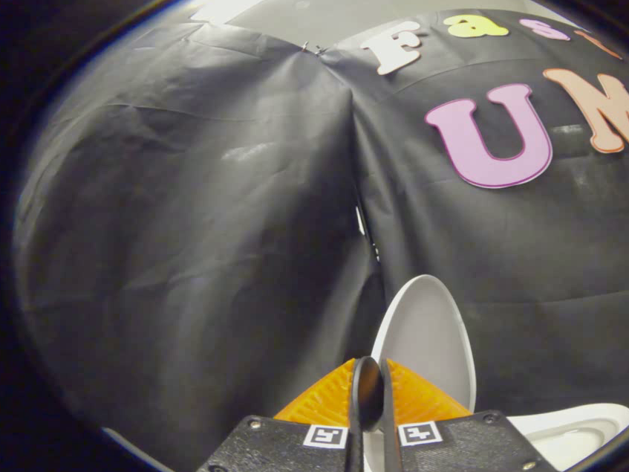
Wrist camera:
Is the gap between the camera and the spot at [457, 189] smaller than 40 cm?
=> No
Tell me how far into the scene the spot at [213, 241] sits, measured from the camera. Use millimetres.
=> 410 mm
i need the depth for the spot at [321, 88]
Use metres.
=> 0.763 m
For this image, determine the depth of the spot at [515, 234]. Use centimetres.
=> 38.4 cm
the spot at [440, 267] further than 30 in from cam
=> No
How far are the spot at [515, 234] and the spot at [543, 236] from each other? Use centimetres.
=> 6.9 cm
